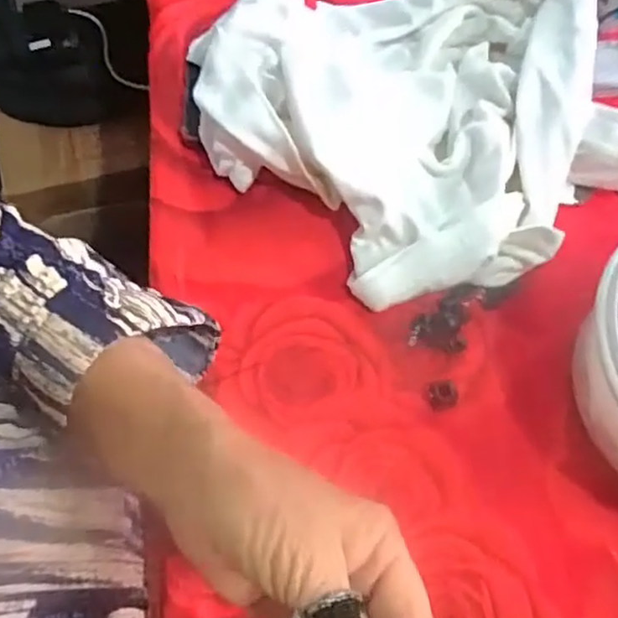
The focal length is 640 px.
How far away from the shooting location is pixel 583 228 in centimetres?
40.4

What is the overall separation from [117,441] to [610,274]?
0.240 meters

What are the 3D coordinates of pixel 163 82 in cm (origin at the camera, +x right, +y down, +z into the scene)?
(-9.8, -15.1, 44.1)

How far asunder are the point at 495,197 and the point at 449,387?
0.111 metres

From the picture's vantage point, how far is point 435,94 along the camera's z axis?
41.2 centimetres

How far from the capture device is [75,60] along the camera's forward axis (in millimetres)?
812

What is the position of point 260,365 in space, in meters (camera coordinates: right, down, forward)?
(-0.027, 0.033, 0.366)

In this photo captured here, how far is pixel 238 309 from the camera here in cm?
37.9

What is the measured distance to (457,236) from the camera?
0.362 metres

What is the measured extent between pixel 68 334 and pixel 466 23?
1.109ft

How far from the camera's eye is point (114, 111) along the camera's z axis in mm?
801

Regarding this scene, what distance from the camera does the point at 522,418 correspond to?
13.82 inches

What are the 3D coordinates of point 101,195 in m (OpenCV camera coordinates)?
(-0.240, -0.129, 0.756)

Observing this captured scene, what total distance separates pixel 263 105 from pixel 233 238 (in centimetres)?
8.0

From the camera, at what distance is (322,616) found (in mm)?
205

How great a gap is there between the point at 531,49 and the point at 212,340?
0.265m

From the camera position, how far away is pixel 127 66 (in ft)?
3.047
